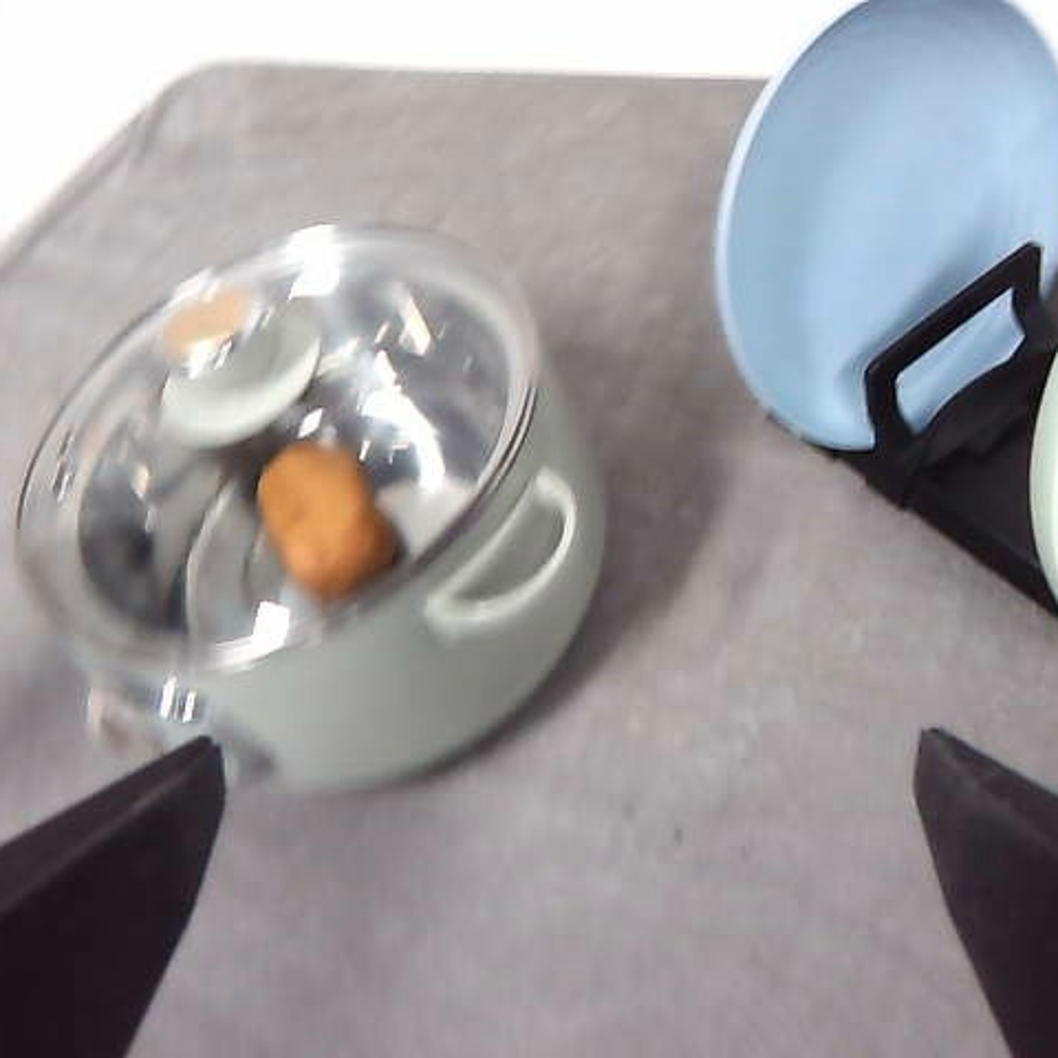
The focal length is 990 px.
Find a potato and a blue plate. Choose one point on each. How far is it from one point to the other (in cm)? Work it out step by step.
Potato: at (333, 538), depth ~ 44.9 cm
Blue plate: at (911, 153), depth ~ 45.8 cm
Difference in the image plane ~ 31.6 cm
Depth difference = 45.8 - 44.9 = 0.9 cm
Distance = sqrt(difference in the image plane**2 + depth difference**2) = sqrt(31.6**2 + 0.9**2) = 31.6 cm
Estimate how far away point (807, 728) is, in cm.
43.3
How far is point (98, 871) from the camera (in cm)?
9.2
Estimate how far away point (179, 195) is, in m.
0.851
